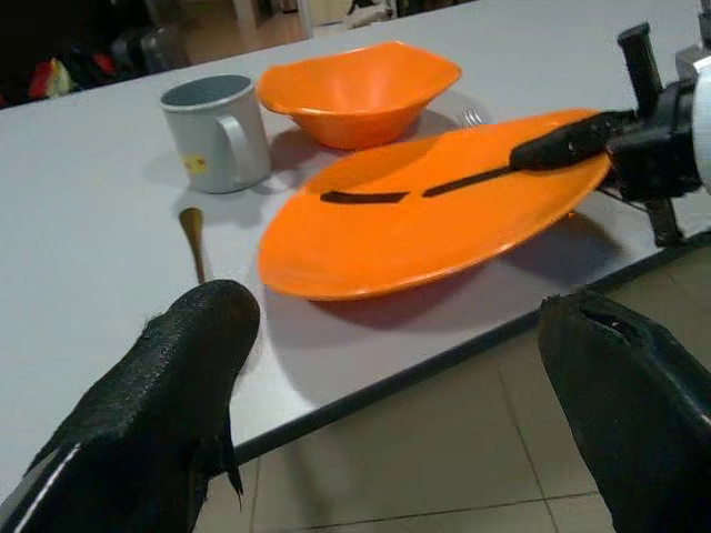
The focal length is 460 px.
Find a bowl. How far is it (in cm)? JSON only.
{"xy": [357, 99], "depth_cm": 48.2}
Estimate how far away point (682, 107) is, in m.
0.206
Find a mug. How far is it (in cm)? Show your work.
Pixel: (213, 117)
Edge pixels: (177, 145), (262, 123)
Size in the image = √((262 - 177)² + (145 - 123)²) = 88 px
Physical size ≈ 7.1 cm
Depth = focal length · physical size / size in the image = 460 · 7.1 / 88 = 37.1 cm
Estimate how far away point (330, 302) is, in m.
0.278
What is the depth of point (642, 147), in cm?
20.9
